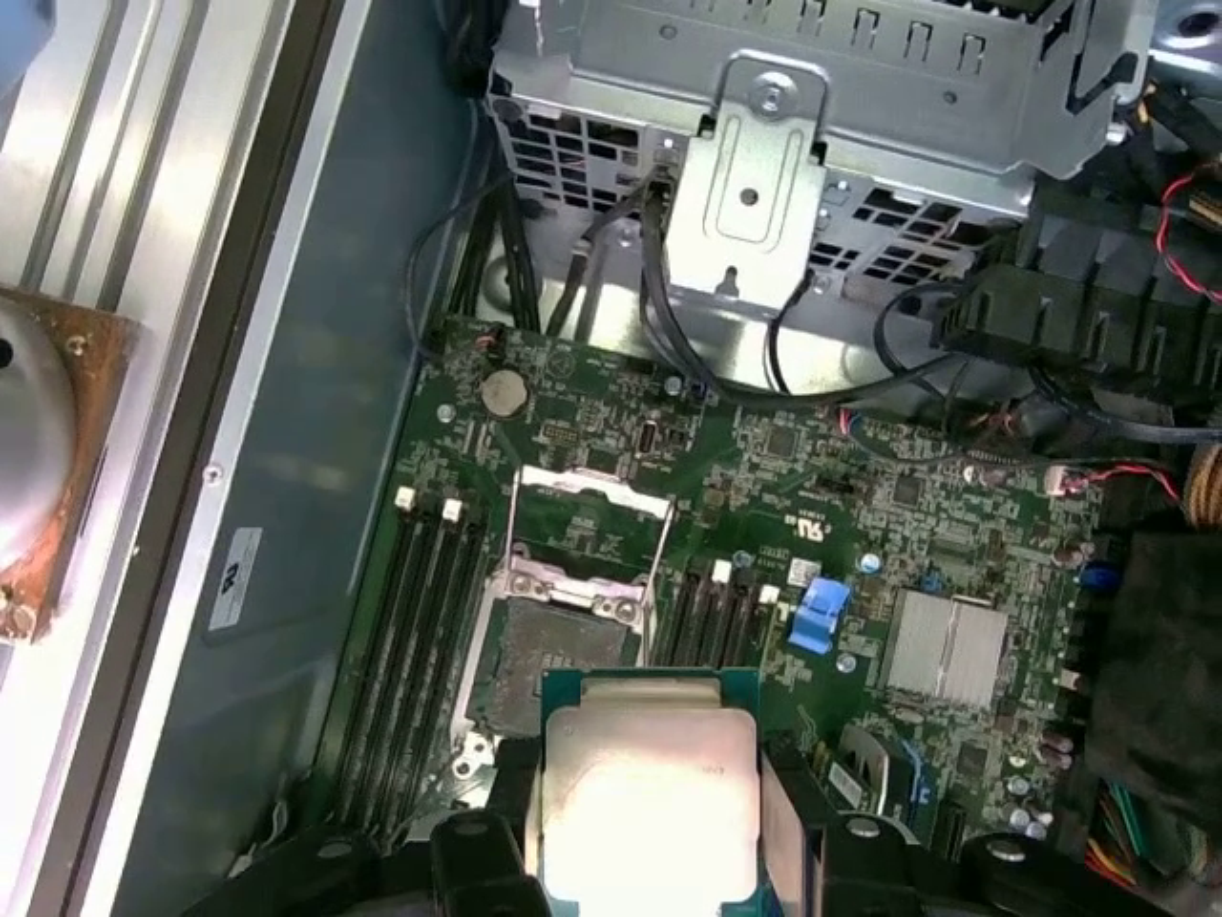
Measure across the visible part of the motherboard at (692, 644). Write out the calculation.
Physical span ≈ 30.0 cm
Edge pixels: (367, 565), (1046, 731)
Span in pixels = √((1046 − 367)² + (731 − 565)²) = 699 px
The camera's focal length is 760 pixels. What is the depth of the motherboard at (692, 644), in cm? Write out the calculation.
Depth = focal length × physical span ÷ span in pixels = 760 × 30.0 ÷ 699 = 32.6 cm
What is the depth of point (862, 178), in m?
0.261
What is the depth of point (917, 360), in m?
0.349
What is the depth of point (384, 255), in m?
0.262
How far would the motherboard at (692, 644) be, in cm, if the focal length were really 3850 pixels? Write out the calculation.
Depth = focal length × physical span ÷ span in pixels = 3850 × 30.0 ÷ 699 = 165.2 cm
